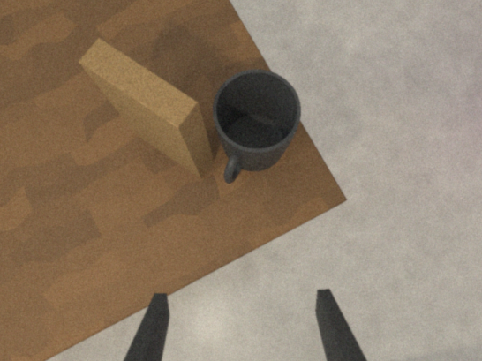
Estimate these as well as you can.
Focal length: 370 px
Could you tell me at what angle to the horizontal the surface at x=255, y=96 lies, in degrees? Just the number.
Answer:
86
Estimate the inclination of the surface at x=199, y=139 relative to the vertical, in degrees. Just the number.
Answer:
0
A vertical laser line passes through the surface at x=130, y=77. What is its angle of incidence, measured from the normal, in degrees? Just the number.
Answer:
0
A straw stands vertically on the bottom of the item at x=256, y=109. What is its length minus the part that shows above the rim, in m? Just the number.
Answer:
0.097
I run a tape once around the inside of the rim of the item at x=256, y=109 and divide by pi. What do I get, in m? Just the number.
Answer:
0.087
